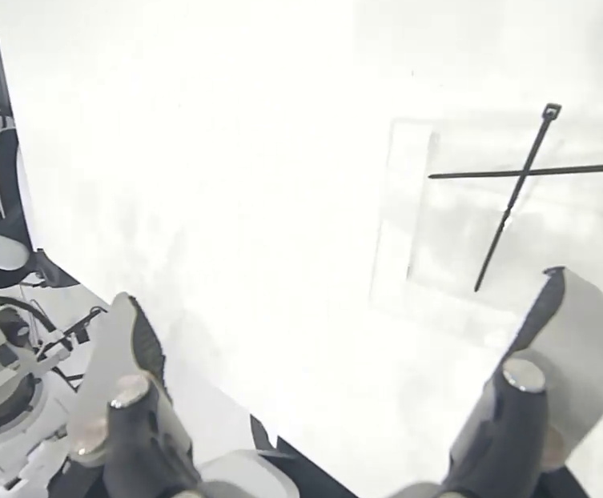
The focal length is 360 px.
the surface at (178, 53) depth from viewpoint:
29.2 cm
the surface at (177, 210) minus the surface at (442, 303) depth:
15.6 cm
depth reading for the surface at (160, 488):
6.7 cm
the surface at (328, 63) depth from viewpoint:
21.1 cm
